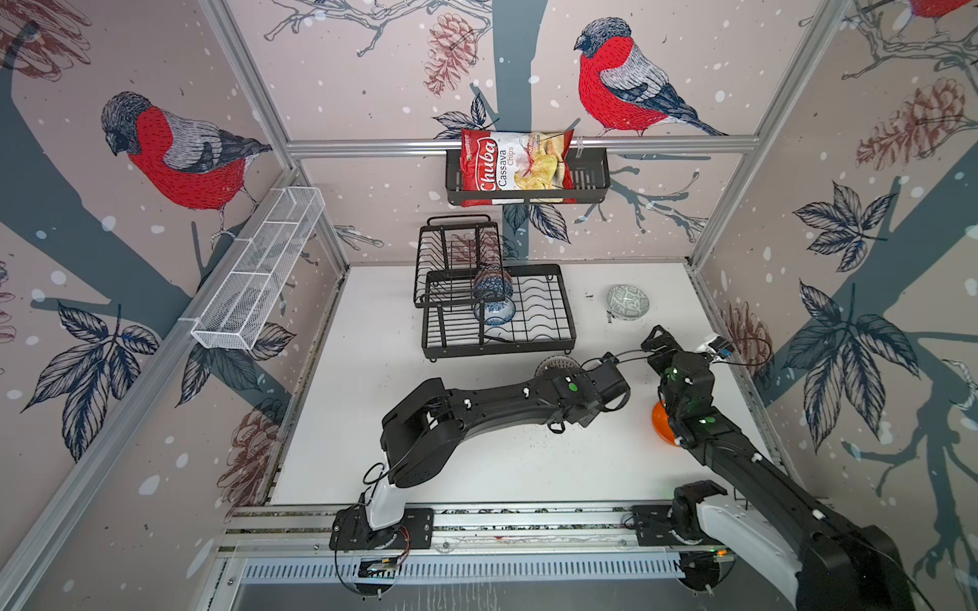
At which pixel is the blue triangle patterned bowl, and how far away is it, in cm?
(493, 282), 112.5 cm
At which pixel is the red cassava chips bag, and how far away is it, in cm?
(497, 167), 91.3 cm
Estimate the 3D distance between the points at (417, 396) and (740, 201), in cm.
106.4
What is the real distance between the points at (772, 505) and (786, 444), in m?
0.535
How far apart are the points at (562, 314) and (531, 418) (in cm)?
55.1
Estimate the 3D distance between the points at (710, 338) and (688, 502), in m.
0.305
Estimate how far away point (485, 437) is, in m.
0.872
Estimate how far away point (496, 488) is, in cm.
81.9
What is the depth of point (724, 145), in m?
0.969
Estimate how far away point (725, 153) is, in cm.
99.1
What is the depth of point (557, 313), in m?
1.077
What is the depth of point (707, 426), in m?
0.610
